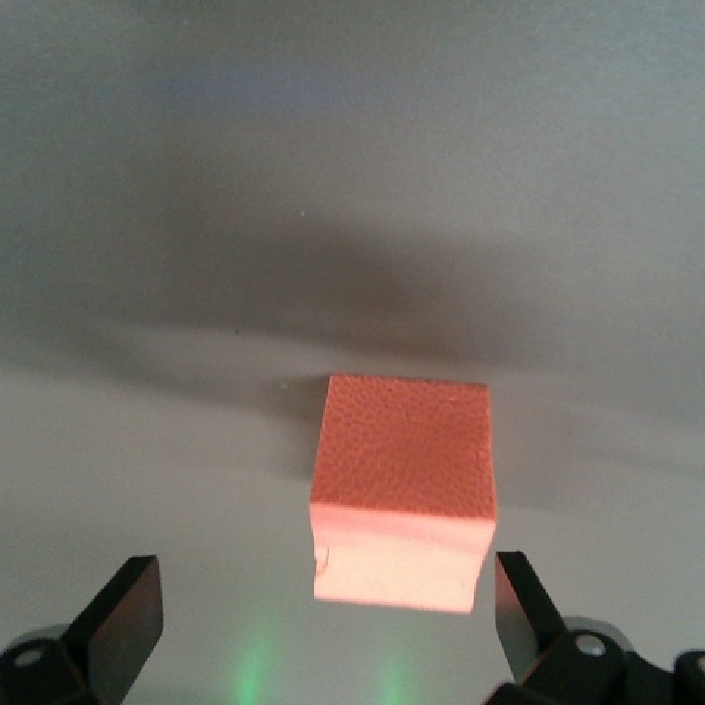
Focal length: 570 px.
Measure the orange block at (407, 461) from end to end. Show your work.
Physical size ≈ 8.2 cm
Edges: (394, 606), (415, 379)
Apparent size = √((415 - 394)² + (606 - 379)²) = 228 px
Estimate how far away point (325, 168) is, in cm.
16.1
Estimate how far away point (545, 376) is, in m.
0.20
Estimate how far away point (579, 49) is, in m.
0.14
